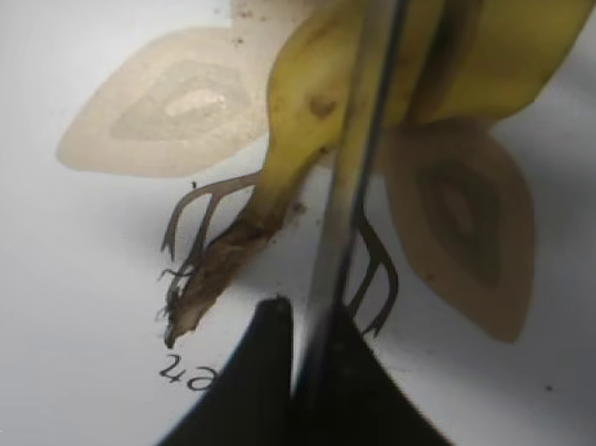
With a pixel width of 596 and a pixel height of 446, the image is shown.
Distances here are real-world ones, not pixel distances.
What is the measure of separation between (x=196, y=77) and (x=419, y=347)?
100 mm

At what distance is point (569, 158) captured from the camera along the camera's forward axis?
0.173 m

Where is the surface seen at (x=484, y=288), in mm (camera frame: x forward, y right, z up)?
(183, 53, -19)

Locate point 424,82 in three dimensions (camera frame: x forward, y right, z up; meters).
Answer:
(0.141, 0.028, 0.032)

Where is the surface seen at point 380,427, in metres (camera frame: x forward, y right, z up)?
(0.079, 0.010, -0.025)

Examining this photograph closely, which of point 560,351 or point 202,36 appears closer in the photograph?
point 202,36

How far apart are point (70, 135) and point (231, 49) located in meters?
0.051

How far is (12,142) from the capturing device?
17.4 centimetres

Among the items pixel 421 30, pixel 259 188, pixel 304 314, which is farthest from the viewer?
pixel 304 314

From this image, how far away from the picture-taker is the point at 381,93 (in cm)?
14.4

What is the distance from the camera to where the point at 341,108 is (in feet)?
0.482

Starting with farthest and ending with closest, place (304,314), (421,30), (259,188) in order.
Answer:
(304,314)
(259,188)
(421,30)

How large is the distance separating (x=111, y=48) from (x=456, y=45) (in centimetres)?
9.0

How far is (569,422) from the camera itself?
0.194m

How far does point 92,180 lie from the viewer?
177 mm

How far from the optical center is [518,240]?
179 mm

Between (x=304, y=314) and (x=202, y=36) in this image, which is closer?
(x=202, y=36)

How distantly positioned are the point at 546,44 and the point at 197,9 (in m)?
0.087

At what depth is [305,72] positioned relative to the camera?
0.144 meters

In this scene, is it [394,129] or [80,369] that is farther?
[80,369]

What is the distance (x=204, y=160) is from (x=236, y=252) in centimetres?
2.8

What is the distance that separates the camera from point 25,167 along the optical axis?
17.6 cm

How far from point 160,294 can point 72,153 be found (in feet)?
0.155
